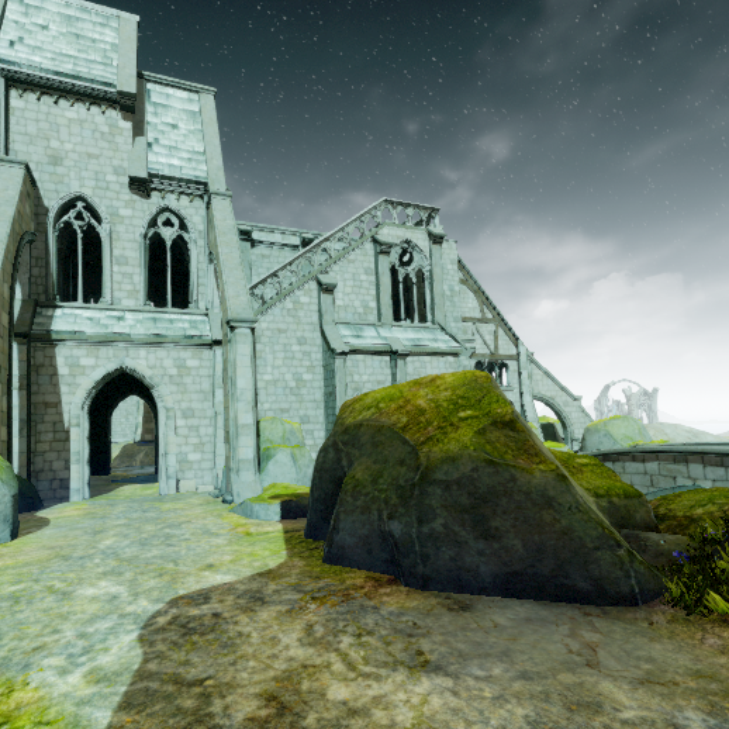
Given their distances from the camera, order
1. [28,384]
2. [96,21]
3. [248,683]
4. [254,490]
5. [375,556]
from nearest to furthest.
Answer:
[248,683]
[375,556]
[254,490]
[28,384]
[96,21]

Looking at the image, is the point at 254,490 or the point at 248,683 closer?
the point at 248,683

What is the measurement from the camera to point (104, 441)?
973 inches

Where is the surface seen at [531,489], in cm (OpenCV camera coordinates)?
(234, 177, 644)

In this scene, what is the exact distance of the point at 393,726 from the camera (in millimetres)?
3234

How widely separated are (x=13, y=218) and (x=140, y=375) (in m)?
6.17

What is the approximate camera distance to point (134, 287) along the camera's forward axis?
17401 millimetres

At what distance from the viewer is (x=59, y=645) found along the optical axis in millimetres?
4499

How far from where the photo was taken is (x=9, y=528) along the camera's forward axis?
30.0ft

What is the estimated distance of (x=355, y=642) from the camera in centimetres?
454

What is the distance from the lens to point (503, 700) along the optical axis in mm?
3572

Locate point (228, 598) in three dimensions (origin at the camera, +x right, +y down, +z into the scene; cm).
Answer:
(-183, 317, 576)

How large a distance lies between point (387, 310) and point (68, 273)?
1649 cm

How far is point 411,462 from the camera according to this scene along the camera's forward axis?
7.20 metres

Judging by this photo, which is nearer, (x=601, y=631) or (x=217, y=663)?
(x=217, y=663)

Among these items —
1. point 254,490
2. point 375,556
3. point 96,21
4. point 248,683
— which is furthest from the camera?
point 96,21

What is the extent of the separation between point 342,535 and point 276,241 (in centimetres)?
1909

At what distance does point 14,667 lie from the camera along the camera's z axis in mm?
4104

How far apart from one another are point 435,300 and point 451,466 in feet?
59.6

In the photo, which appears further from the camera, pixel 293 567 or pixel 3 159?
pixel 3 159

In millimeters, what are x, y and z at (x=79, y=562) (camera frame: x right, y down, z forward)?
(-5137, 3566, 7543)

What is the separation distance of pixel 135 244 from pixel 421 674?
60.4ft

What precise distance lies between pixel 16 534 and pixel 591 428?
27116 millimetres
